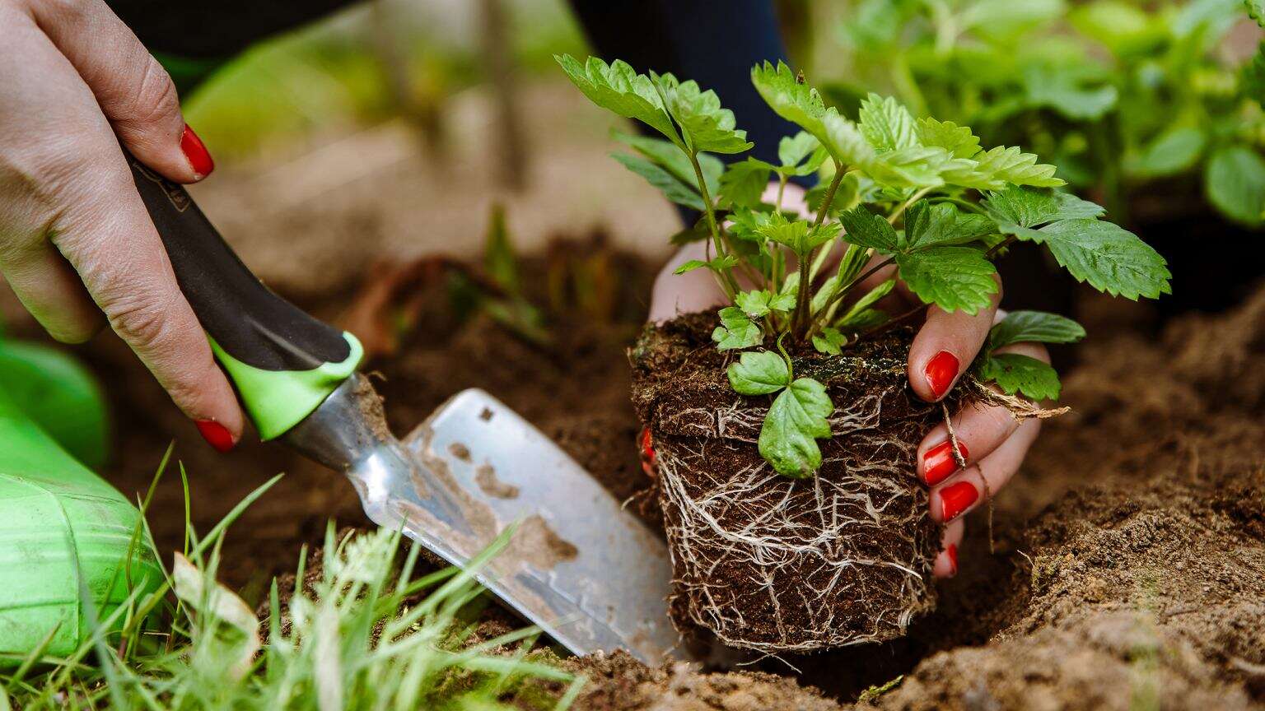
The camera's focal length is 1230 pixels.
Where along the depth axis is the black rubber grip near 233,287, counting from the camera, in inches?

16in

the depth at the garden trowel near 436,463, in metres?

0.44m

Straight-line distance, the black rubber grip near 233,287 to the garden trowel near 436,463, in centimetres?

10cm

